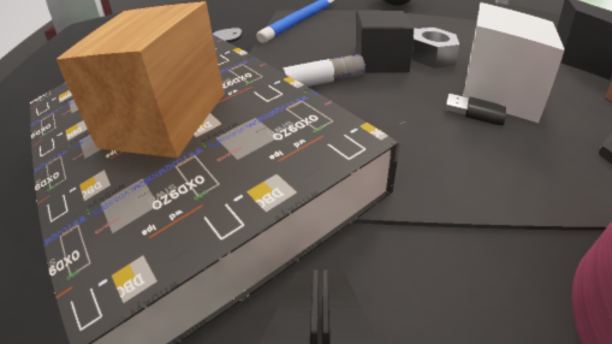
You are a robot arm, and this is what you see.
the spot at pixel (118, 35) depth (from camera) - 12 cm
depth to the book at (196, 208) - 12 cm
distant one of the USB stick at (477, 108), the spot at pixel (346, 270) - the USB stick at (477, 108)
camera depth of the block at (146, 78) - 11 cm
